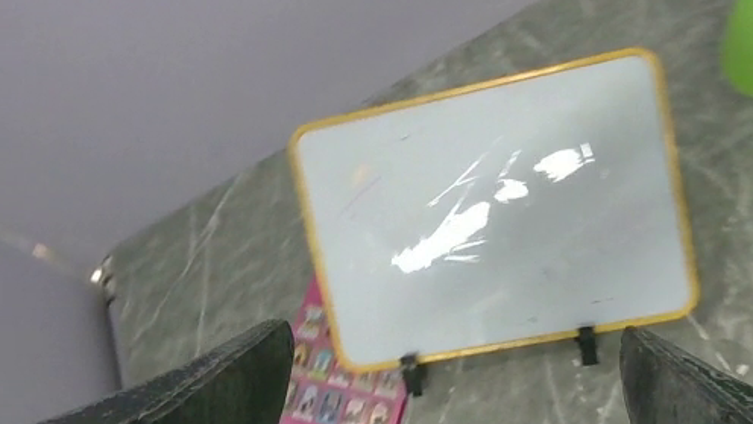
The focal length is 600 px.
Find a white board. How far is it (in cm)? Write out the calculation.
Pixel: (497, 213)
Opposite edges: (311, 246), (678, 179)
Size in pixels = √((678 − 311)² + (246 − 179)²) = 373 px
True size ≈ 29.8 cm
Distance = focal length × true size ÷ size in pixels = 600 × 29.8 ÷ 373 = 47.9 cm
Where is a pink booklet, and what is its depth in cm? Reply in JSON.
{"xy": [342, 414], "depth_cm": 52.4}
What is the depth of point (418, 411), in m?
0.51
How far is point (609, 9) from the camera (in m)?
0.64
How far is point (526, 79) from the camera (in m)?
0.46
